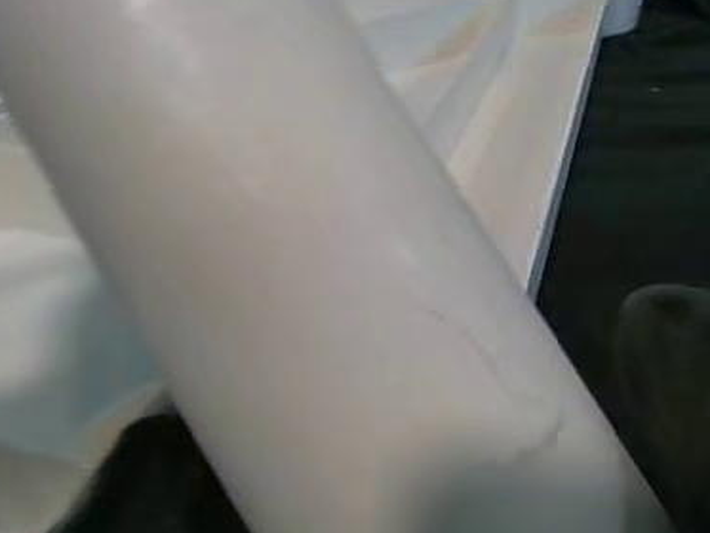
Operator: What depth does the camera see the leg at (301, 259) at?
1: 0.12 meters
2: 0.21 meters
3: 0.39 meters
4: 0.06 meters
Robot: 4
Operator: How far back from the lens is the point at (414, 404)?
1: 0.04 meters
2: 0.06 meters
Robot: 2
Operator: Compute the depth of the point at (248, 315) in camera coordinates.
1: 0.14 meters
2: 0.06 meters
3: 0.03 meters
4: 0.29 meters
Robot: 2
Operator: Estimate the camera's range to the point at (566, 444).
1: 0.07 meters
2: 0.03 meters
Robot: 1
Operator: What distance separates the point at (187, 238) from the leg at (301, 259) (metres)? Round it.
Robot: 0.01 meters
